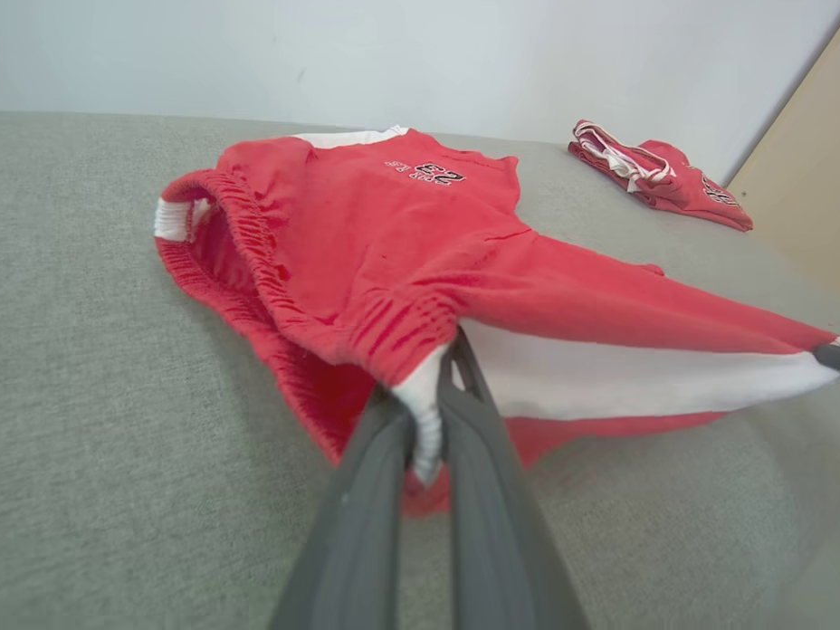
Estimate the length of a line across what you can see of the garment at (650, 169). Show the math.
Actual span: about 25.1 cm
Edge pixels: (578, 122), (744, 230)
Apparent span = sqrt((744 - 578)^2 + (230 - 122)^2) = 198 px
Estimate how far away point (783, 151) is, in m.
1.07
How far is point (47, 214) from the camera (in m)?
0.21
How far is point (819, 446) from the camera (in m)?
0.28
